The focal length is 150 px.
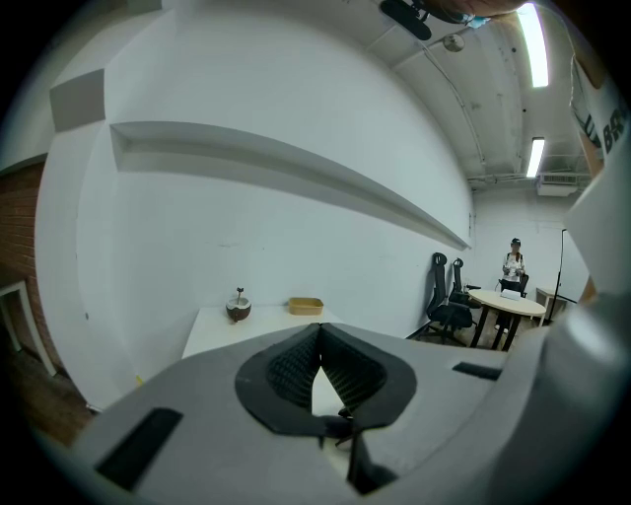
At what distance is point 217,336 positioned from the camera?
40.6 centimetres

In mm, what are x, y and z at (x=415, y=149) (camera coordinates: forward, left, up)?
(1073, -912, 935)

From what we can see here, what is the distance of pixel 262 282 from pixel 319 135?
76.5cm

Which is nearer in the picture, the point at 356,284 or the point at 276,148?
the point at 276,148

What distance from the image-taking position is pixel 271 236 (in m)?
0.700

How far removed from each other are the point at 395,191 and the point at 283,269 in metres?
0.882

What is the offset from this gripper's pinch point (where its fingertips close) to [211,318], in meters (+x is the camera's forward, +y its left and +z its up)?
(0.392, 0.437, -0.223)

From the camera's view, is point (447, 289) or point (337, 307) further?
point (447, 289)

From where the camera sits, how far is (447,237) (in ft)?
6.394

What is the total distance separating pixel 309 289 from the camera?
82.1 centimetres

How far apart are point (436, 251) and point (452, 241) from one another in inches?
35.07

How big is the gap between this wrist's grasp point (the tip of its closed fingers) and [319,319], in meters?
0.616

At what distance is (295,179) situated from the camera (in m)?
0.729

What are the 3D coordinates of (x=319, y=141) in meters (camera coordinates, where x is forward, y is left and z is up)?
(0.612, -0.014, 0.514)

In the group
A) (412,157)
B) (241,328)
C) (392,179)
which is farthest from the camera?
(412,157)

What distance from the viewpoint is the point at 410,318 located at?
151.8 centimetres

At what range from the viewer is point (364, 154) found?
2.468 ft

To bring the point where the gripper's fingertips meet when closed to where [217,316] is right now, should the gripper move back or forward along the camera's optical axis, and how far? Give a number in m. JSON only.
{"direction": "forward", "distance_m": 0.416}

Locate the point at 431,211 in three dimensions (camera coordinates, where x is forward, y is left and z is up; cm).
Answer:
(124.1, -113.3, 38.4)

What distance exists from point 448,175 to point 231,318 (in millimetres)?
2811

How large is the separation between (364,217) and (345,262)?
0.340 meters

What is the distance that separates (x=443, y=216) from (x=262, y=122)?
1.980 m

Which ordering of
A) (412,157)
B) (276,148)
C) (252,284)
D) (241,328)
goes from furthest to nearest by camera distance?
1. (412,157)
2. (252,284)
3. (276,148)
4. (241,328)

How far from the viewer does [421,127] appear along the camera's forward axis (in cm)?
117.6

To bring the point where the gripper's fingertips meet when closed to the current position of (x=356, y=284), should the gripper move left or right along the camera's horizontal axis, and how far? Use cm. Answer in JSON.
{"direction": "right", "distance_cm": 26.5}

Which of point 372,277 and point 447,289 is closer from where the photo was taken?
point 372,277

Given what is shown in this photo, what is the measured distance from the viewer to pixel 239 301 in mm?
572
